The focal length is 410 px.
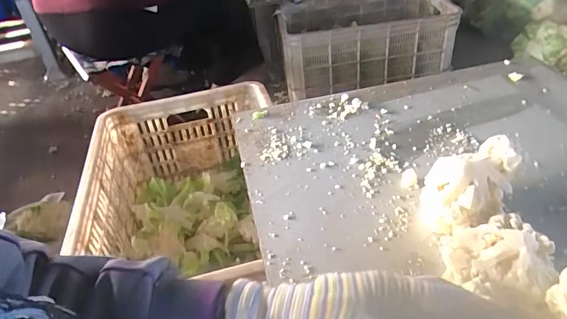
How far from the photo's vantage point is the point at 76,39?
3.577 feet

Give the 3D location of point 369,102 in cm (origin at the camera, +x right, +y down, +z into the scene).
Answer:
(15.5, -10.3, 73.8)

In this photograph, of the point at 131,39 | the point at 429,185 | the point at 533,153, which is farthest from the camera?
the point at 131,39

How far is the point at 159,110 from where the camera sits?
87.0 cm

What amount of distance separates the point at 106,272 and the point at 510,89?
727mm

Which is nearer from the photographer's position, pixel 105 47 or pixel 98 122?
pixel 98 122

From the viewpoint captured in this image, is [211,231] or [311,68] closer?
[211,231]

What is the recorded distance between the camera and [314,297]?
0.242 m

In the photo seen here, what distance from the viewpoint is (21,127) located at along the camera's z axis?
145.3 centimetres

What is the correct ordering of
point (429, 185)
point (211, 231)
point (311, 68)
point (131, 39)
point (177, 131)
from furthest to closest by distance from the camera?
1. point (311, 68)
2. point (131, 39)
3. point (177, 131)
4. point (211, 231)
5. point (429, 185)

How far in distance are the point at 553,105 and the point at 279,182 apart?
479 millimetres

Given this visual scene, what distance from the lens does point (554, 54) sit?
137.7cm

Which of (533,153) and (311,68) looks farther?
(311,68)

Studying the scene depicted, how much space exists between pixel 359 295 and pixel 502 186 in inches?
12.43

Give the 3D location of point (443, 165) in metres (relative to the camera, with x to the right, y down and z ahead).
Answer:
(0.191, 0.008, 0.487)

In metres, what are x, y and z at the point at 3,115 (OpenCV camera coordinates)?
(-1.022, -0.160, 1.489)

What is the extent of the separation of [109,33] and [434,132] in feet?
2.679

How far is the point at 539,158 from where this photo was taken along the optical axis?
57.2 centimetres

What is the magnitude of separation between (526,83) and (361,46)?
0.574 metres

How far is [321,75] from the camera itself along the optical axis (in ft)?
4.235

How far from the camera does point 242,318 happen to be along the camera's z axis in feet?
0.802

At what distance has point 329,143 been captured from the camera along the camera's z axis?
650 mm

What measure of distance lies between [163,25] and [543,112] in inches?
32.78
